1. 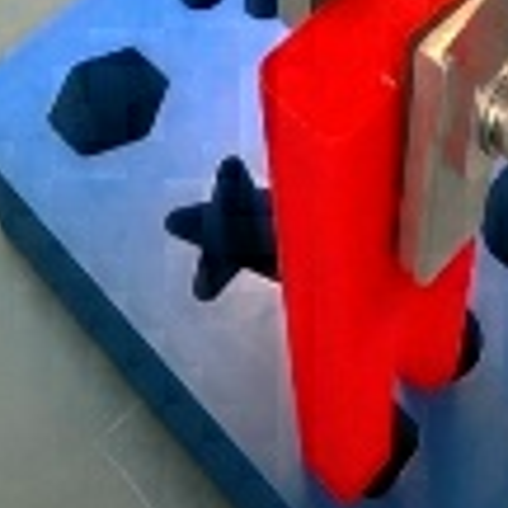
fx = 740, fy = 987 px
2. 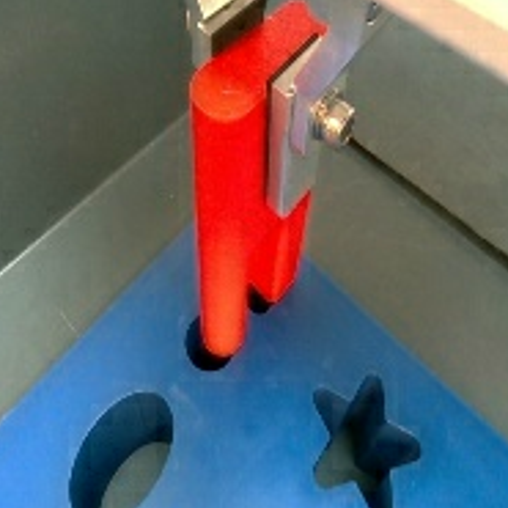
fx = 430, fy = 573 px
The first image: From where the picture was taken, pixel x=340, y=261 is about 13 cm away.
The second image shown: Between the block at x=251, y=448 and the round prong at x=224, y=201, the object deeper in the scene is the block.
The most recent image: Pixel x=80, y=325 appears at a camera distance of 25 cm.
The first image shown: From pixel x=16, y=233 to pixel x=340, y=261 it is 20 cm.
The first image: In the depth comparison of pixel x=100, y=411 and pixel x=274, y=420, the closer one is pixel x=274, y=420.
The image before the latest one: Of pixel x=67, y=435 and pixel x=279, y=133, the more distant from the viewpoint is pixel x=67, y=435.
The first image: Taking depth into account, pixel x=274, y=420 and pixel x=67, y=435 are 10 cm apart.
